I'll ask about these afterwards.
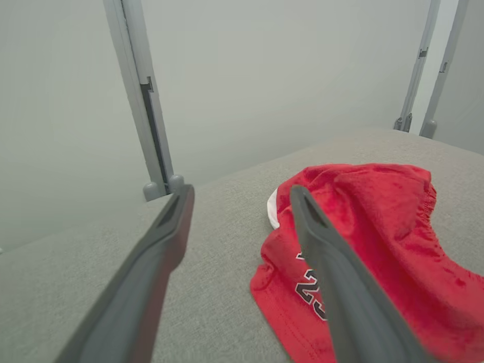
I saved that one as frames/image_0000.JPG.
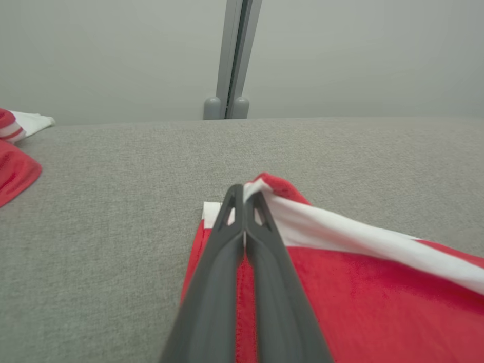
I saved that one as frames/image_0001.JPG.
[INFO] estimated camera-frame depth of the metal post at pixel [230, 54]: 20.0 inches
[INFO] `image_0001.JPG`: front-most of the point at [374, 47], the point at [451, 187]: the point at [451, 187]
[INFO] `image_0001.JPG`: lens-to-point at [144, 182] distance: 8.3 inches
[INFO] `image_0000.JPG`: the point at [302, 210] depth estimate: 3.5 inches
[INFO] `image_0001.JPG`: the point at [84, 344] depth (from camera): 5.1 inches
